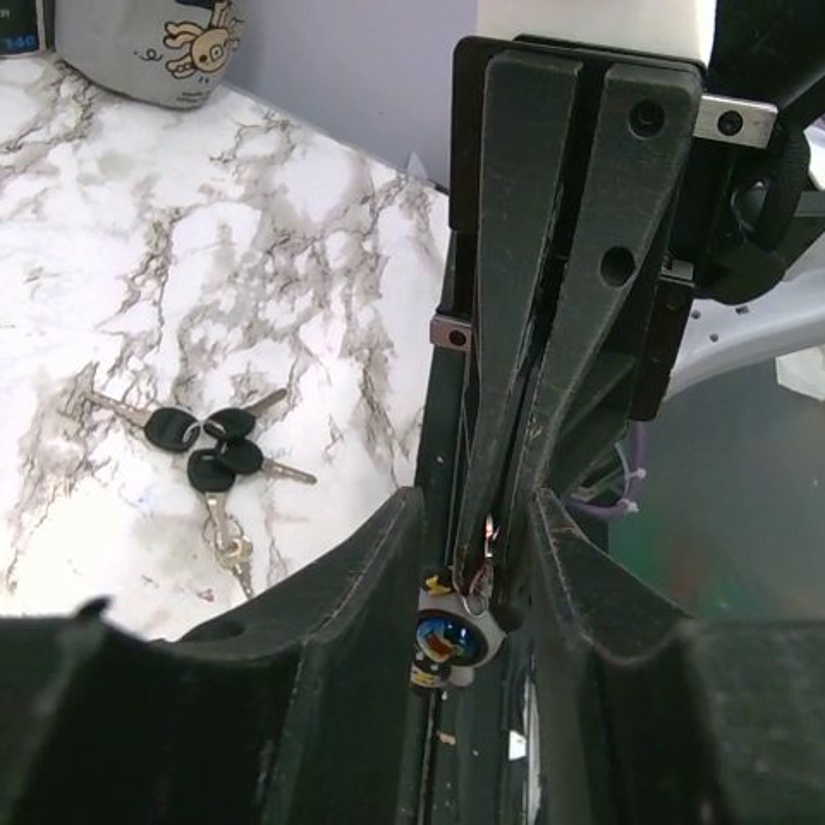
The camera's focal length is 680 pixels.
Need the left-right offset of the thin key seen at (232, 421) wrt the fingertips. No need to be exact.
Around 6 inches to the left.
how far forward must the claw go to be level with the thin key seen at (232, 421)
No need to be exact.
The thin key seen at (232, 421) is 7 inches ahead.
